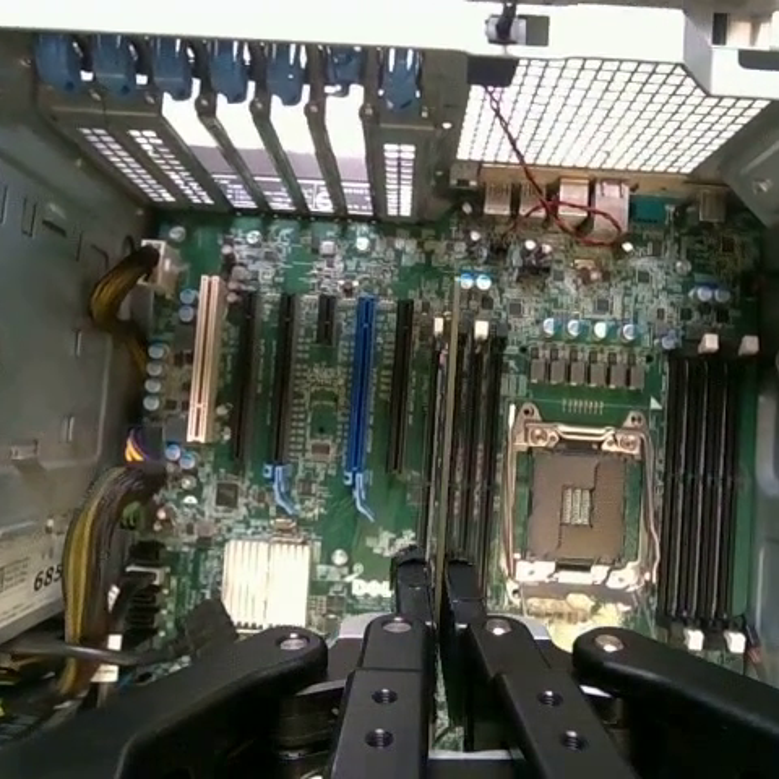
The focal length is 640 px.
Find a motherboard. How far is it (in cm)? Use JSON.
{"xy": [468, 385], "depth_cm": 33.2}
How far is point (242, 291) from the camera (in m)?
0.337
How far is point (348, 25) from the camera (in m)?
0.191
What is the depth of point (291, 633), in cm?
10.5
